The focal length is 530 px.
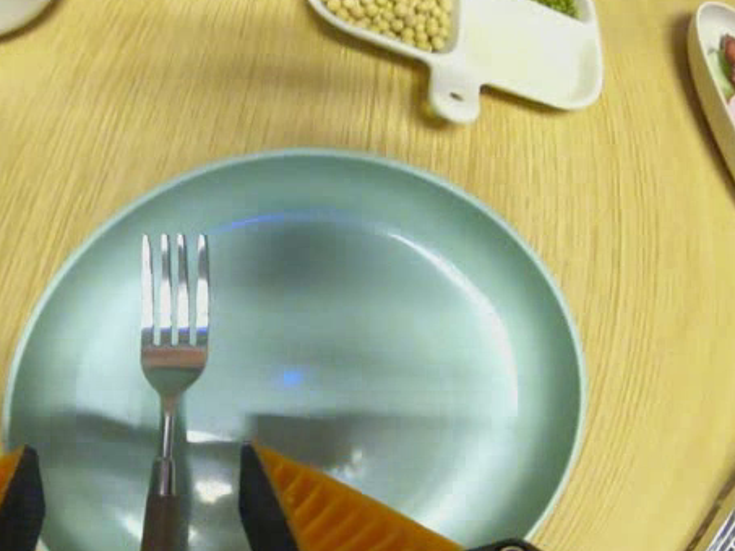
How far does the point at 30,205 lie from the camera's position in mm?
196

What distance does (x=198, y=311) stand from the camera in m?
0.192

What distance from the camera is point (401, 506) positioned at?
0.641ft

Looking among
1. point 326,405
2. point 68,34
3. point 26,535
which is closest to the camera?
point 26,535

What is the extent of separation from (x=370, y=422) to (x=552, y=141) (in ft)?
0.574

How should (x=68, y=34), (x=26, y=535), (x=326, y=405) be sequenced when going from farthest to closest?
(x=68, y=34) > (x=326, y=405) > (x=26, y=535)

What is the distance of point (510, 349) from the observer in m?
0.209

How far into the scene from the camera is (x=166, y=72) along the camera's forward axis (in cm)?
22.6

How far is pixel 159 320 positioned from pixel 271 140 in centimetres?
10.3

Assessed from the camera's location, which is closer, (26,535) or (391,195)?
(26,535)

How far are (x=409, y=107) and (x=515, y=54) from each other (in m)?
0.072

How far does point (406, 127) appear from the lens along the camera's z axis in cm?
24.0

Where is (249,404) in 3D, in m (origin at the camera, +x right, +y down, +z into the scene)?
(-0.042, 0.056, 0.191)

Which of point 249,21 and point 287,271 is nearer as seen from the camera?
point 287,271

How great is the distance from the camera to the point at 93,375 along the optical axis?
0.175 metres

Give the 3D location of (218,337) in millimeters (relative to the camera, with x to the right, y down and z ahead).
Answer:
(-55, 27, 193)

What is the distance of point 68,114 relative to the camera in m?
0.210

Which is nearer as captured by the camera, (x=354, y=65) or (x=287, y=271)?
(x=287, y=271)

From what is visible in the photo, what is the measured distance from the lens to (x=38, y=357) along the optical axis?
15.6 centimetres

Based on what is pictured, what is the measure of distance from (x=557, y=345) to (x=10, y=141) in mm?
262

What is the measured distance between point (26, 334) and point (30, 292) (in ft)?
0.155

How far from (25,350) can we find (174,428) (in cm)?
6.4

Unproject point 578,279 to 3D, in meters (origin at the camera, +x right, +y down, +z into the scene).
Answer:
(0.102, 0.004, 0.239)
